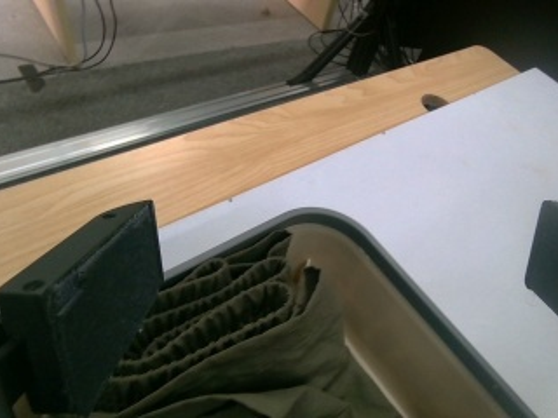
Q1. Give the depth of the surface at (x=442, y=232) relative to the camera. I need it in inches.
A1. 13.9 inches

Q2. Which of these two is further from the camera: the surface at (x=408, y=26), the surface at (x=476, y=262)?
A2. the surface at (x=408, y=26)

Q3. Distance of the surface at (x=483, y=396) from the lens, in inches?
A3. 7.3 inches

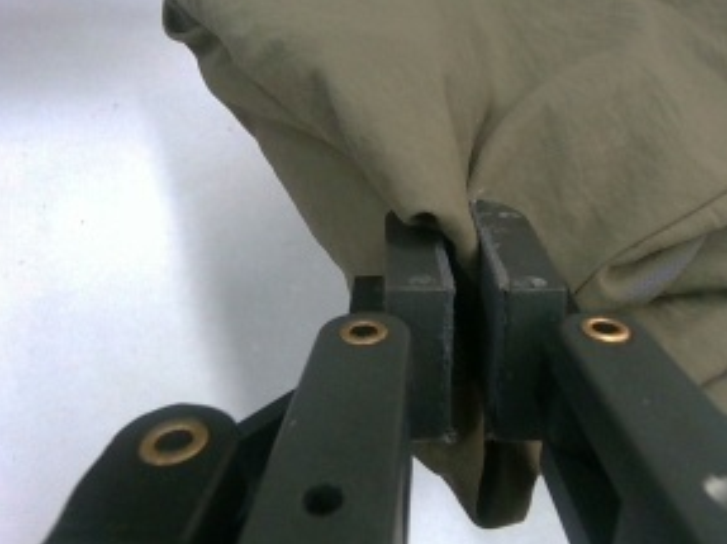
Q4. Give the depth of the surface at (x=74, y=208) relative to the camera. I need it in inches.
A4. 8.5 inches

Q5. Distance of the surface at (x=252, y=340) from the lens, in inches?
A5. 7.6 inches

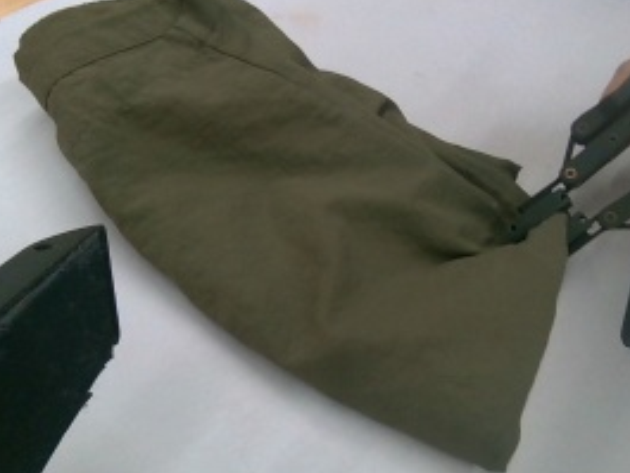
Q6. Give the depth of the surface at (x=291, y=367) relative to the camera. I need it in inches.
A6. 8.4 inches

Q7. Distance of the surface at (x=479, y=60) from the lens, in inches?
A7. 14.8 inches

